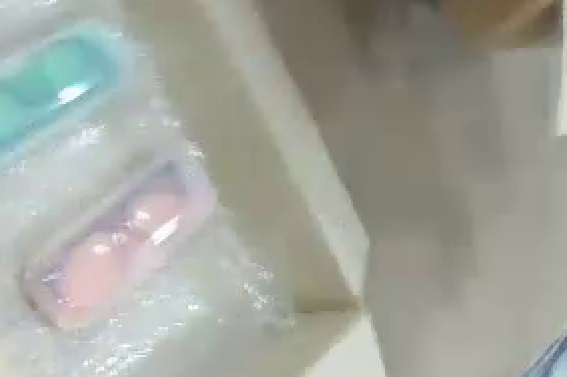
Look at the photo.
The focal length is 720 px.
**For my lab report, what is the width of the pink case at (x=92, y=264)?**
6.1 centimeters

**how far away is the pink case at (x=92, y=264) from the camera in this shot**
52.4 centimeters

